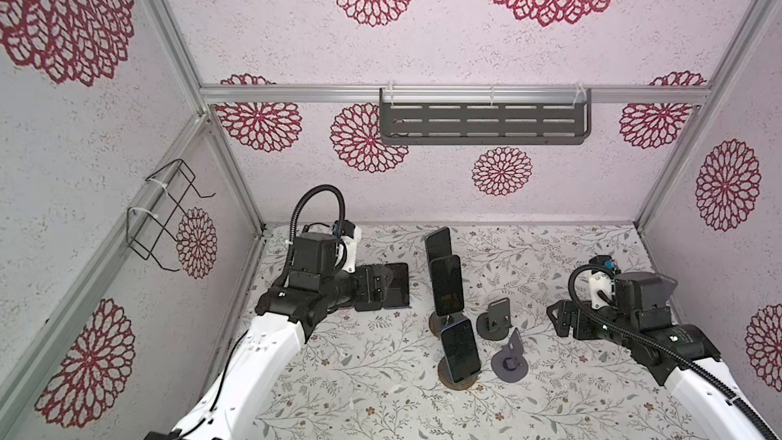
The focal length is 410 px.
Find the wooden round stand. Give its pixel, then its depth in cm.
(468, 381), 91.4 cm
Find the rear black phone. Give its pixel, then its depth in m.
(439, 243), 1.005 m
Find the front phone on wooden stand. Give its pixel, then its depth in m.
(459, 344), 0.826 m
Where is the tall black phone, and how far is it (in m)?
(448, 286), 0.950 m
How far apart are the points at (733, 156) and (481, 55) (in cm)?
61.3
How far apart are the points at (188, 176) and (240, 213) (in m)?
0.334
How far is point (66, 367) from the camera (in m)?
0.623
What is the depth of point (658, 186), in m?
1.162
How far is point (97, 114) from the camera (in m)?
0.681
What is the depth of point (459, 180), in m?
1.174
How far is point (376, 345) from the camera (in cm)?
98.2
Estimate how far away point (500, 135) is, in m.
0.956
